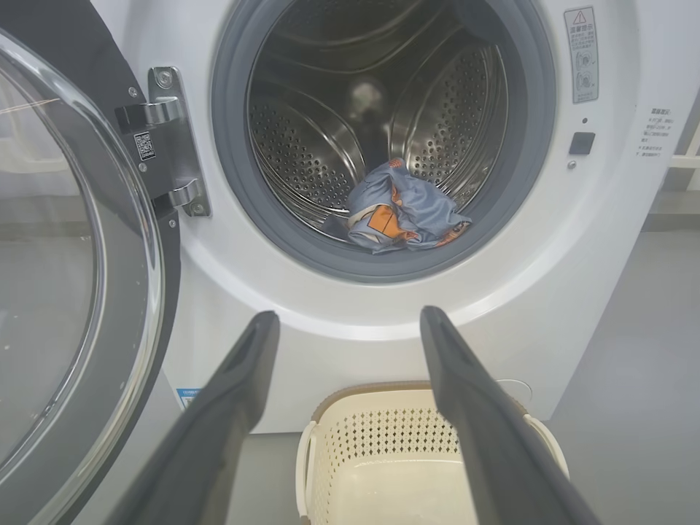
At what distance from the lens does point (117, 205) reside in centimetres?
22.1

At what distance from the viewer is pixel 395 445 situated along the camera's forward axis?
1.751 ft

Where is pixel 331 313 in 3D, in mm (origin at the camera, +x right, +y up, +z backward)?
(-22, -68, -456)

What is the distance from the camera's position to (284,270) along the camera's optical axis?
426mm

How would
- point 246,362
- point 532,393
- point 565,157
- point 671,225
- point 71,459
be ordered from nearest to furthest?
point 246,362, point 71,459, point 565,157, point 532,393, point 671,225

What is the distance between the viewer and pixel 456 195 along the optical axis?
0.444 meters

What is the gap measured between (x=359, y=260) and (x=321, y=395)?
0.718 feet

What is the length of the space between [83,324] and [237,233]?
179 millimetres

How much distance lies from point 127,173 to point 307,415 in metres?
0.442

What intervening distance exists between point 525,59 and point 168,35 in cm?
31.2

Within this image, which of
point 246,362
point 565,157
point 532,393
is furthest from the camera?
point 532,393

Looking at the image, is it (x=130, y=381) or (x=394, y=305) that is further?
(x=394, y=305)

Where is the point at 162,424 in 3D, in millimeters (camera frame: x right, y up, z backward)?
(-304, -264, -569)

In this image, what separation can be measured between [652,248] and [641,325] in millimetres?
502

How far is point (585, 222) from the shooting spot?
0.382 meters

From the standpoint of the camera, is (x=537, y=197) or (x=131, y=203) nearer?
(x=131, y=203)

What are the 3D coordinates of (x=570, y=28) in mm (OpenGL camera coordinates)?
(194, 207, -306)

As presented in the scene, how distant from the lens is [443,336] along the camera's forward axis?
0.088m

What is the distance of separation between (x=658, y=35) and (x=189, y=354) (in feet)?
1.964

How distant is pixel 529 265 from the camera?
1.373ft

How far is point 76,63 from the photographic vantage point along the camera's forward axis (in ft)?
0.768

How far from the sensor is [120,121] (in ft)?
0.898

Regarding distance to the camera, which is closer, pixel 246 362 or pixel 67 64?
pixel 246 362
